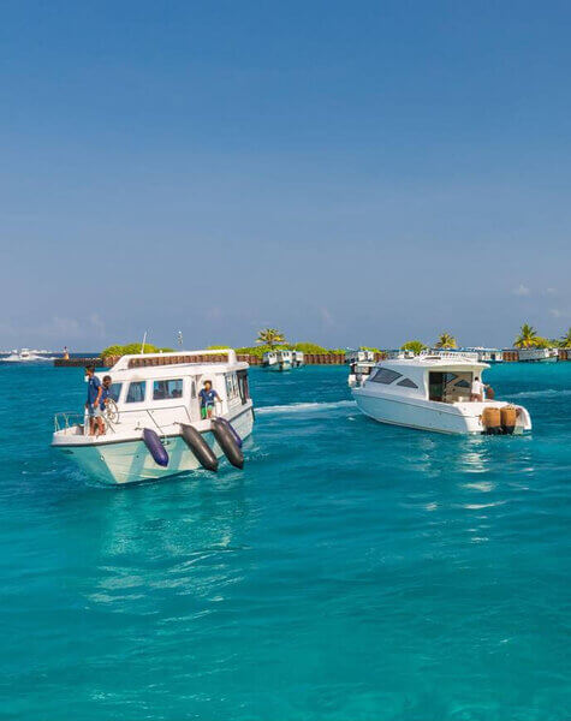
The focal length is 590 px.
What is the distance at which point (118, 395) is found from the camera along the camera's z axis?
19453 mm

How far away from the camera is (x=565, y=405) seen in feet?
135

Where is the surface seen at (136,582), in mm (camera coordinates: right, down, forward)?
(-2762, 4109, 10883)

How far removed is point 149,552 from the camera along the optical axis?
12562mm

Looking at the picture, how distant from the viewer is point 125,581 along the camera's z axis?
11.0 metres

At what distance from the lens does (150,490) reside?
693 inches

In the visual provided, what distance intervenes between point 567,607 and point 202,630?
5792mm

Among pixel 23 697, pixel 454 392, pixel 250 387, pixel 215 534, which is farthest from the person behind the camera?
pixel 250 387

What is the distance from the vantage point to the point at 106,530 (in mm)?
14086

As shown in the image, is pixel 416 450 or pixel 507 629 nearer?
pixel 507 629

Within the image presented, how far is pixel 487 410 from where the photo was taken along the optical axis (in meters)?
25.6

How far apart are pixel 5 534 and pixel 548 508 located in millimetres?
13591

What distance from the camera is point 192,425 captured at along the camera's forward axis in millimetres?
18469

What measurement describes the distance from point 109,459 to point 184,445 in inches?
90.2

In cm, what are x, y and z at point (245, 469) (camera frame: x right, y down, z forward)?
(-141, 386, 2086)

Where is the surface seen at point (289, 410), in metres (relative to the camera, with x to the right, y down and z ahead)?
(0.25, 3.43, 40.34)

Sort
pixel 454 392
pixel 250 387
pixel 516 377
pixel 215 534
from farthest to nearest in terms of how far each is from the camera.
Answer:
1. pixel 516 377
2. pixel 250 387
3. pixel 454 392
4. pixel 215 534

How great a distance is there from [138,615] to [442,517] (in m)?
8.11

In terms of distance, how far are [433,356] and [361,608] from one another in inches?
884

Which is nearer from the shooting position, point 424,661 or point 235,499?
point 424,661

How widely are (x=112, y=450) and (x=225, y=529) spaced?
482 centimetres

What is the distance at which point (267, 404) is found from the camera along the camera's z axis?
4522 centimetres

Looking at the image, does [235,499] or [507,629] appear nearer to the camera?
[507,629]
